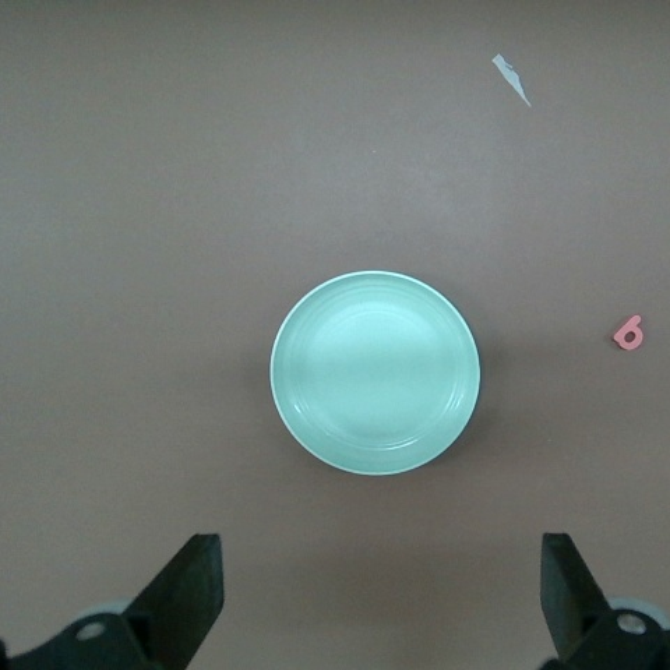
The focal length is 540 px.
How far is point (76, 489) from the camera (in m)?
0.556
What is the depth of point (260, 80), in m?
0.497
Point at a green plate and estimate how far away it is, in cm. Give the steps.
Location: (374, 359)
Opposite edges: (271, 372), (479, 372)
Size in pixels = 479 − 271 = 208 px
Real size ≈ 19.8 cm
Depth = focal length × real size ÷ size in pixels = 540 × 19.8 ÷ 208 = 51.4 cm
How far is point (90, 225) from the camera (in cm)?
51.6
